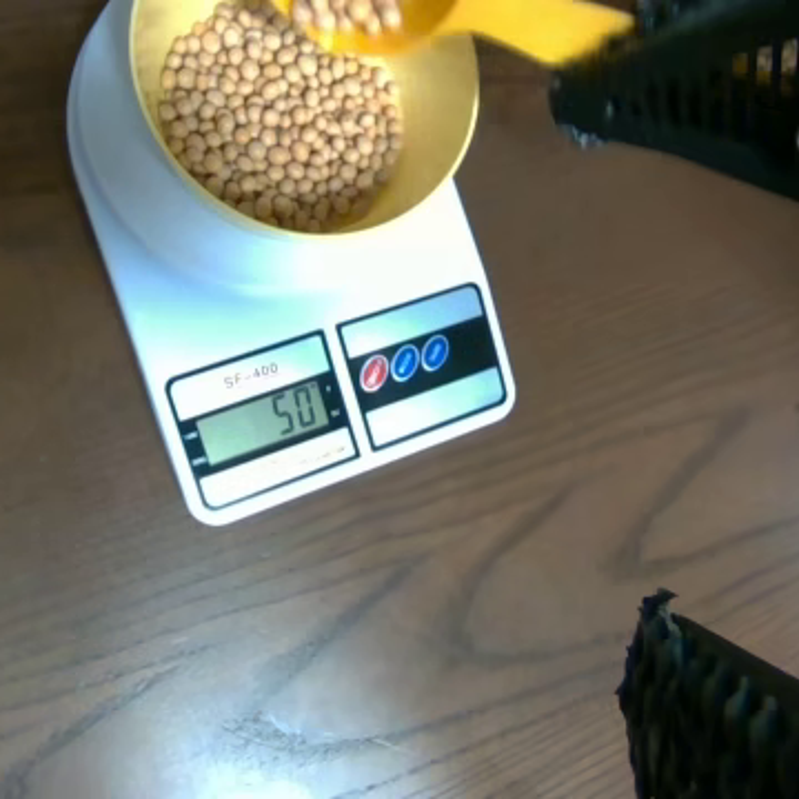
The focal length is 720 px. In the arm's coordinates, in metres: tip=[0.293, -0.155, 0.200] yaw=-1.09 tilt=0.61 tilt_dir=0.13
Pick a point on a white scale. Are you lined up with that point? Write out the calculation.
White scale: at (320, 347)
Where the gripper would land if lowered straight down: (171, 537)
Error right in the picture ≈ 0.055 m
Error up in the picture ≈ 0.078 m
Picture right, in the arm's axes = (cos(yaw), sin(yaw)) = (cos(-1.09), sin(-1.09)) = (0.462, -0.887)
Picture up, in the arm's axes = (-sin(yaw), cos(yaw)) = (0.887, 0.462)
Move = error right × picture right + error up × picture up = 0.055 × (0.462, -0.887) + 0.078 × (0.887, 0.462) = (0.095, -0.013) m
Target = tip + move = (0.293, -0.155) + (0.095, -0.013) = (0.388, -0.168) m
Length of the move = √(0.095² + (-0.013)²) = 0.096 m
Lined up (within 0.02 m)? 0.096 ≥ 0.02, so no
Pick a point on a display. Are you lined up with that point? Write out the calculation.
Display: at (285, 413)
Where the gripper would land if lowered straight down: (171, 537)
Error right in the picture ≈ 0.042 m
Error up in the picture ≈ 0.050 m
Picture right, in the arm's axes = (cos(yaw), sin(yaw)) = (cos(-1.09), sin(-1.09)) = (0.462, -0.887)
Picture up, in the arm's axes = (-sin(yaw), cos(yaw)) = (0.887, 0.462)
Move = error right × picture right + error up × picture up = 0.042 × (0.462, -0.887) + 0.050 × (0.887, 0.462) = (0.064, -0.014) m
Target = tip + move = (0.293, -0.155) + (0.064, -0.014) = (0.357, -0.169) m
Length of the move = √(0.064² + (-0.014)²) = 0.066 m
Lined up (within 0.02 m)? 0.066 ≥ 0.02, so no
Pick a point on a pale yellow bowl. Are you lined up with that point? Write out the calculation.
Pale yellow bowl: at (433, 69)
Where the gripper would land if lowered straight down: (171, 537)
Error right in the picture ≈ 0.084 m
Error up in the picture ≈ 0.175 m
Picture right, in the arm's axes = (cos(yaw), sin(yaw)) = (cos(-1.09), sin(-1.09)) = (0.462, -0.887)
Picture up, in the arm's axes = (-sin(yaw), cos(yaw)) = (0.887, 0.462)
Move = error right × picture right + error up × picture up = 0.084 × (0.462, -0.887) + 0.175 × (0.887, 0.462) = (0.194, 0.006) m
Target = tip + move = (0.293, -0.155) + (0.194, 0.006) = (0.487, -0.149) m
Length of the move = √(0.194² + 0.006²) = 0.194 m
Lined up (within 0.02 m)? 0.194 ≥ 0.02, so no
